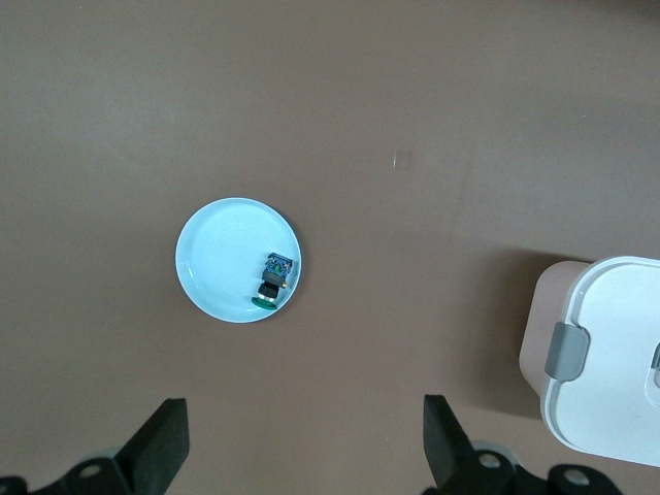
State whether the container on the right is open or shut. Shut, with its lid on
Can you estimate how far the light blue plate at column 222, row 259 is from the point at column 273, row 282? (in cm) 9.0 cm
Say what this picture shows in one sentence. A small figure-like object with a green piece at one end lies on a light blue plate on a plain brownish-grey surface, with a white lidded container at the right and black gripper fingers at the bottom edge.
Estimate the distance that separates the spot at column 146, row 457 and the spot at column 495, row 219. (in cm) 56.0 cm
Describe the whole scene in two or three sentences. The view looks down on a mostly bare, brownish-grey surface. A round light blue plate left of centre holds a small dark object with a green piece at its lower end, and a white container with grey latches is partly visible at the right edge. Two black gripper fingers reach in from the bottom of the picture.
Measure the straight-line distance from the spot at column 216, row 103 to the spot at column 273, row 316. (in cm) 32.4 cm
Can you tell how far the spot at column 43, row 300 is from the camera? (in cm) 61.8 cm
